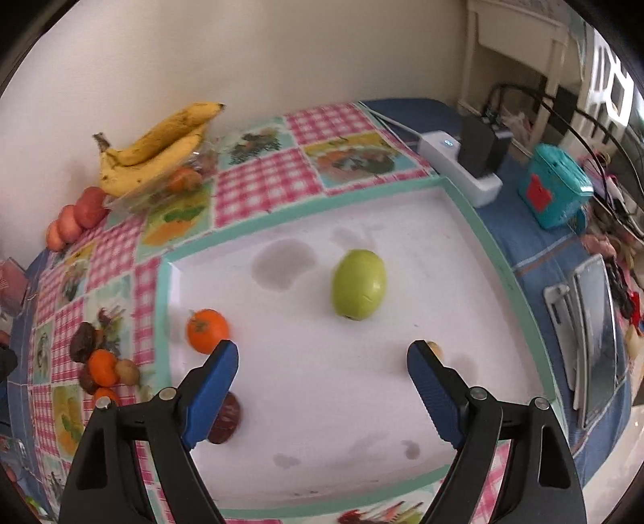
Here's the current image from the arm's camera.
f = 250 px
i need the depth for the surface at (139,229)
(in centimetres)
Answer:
27 centimetres.
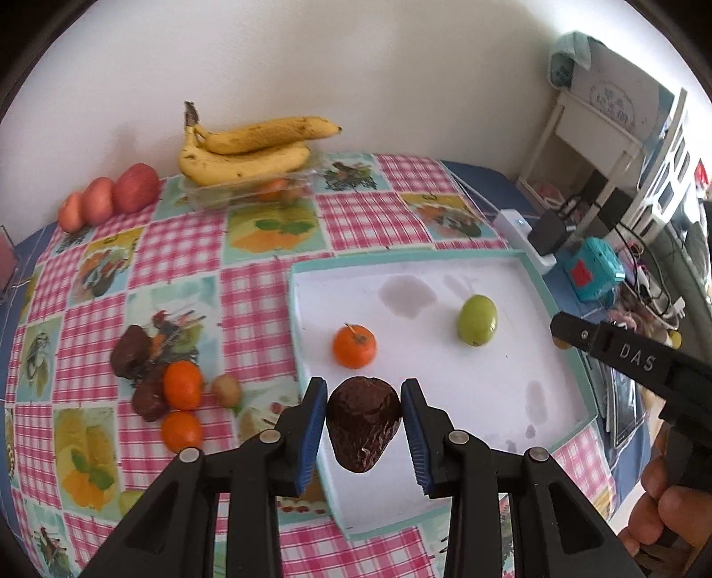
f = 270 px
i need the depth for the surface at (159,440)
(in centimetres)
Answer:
16 centimetres.
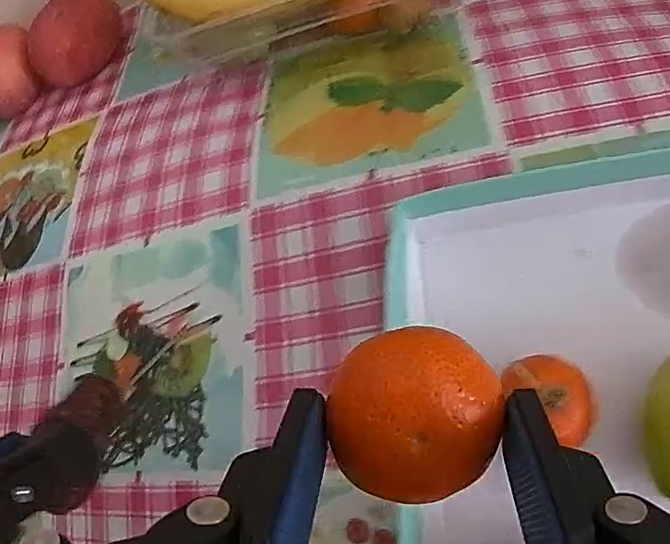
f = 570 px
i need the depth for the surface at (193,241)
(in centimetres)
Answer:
27 centimetres.
